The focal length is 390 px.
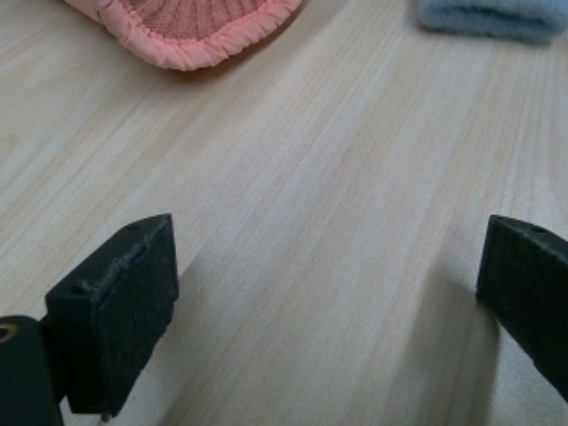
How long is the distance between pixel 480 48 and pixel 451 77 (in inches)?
0.83

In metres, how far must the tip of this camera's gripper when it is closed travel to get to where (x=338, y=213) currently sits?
0.007

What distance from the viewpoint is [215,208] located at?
0.116 meters

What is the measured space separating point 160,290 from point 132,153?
6.3 cm

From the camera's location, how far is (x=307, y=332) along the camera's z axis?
3.88 inches

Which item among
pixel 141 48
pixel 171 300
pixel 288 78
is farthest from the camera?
pixel 288 78

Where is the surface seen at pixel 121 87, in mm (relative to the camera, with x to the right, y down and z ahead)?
(-59, -45, 140)

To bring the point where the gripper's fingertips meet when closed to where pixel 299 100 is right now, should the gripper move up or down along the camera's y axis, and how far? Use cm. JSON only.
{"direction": "up", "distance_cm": 4.6}

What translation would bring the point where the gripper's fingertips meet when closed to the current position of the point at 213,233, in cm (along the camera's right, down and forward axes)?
(-3.4, -0.1, 0.0)

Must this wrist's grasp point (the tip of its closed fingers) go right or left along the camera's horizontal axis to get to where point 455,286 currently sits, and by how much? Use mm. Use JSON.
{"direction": "right", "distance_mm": 33}

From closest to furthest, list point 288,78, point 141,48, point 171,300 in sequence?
point 171,300, point 141,48, point 288,78

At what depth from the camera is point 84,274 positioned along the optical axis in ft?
0.207

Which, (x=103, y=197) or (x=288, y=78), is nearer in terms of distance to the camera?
(x=103, y=197)

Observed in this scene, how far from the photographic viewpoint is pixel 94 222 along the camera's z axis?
4.51 inches

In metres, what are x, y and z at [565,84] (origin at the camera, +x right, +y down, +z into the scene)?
(0.104, -0.047, 0.138)

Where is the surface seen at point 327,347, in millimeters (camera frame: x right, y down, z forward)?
(11, 34, 97)

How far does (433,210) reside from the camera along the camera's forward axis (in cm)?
11.4

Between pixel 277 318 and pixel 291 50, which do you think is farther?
pixel 291 50

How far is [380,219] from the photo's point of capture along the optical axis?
11.3 centimetres

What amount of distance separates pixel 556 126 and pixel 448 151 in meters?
0.041

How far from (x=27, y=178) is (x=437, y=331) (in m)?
0.130

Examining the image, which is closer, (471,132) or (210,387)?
(210,387)

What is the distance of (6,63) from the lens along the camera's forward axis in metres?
0.146

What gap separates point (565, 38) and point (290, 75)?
0.367 ft

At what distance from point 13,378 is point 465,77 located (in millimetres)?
154

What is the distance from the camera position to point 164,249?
0.269ft

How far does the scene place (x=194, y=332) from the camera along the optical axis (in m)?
0.099
